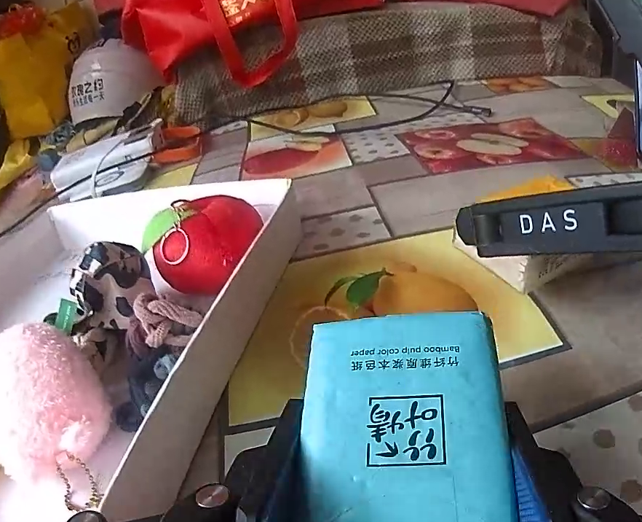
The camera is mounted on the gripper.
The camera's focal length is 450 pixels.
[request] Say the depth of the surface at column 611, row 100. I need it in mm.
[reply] The camera is 465 millimeters from the surface at column 611, row 100.
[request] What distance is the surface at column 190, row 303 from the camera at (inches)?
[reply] Somewhere near 9.5 inches.
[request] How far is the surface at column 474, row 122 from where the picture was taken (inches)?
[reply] It's roughly 17.9 inches from the lens.
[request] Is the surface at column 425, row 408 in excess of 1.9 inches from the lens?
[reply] Yes.
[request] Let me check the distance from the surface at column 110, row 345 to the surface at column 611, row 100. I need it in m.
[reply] Around 0.595 meters, point to point.
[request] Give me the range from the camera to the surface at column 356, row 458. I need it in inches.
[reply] Close to 3.7 inches.
